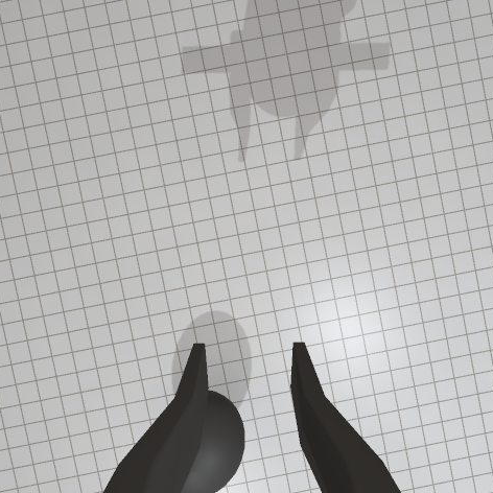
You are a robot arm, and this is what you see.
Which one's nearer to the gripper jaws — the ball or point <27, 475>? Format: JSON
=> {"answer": "ball"}
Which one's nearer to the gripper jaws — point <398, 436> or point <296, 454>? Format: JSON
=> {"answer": "point <296, 454>"}
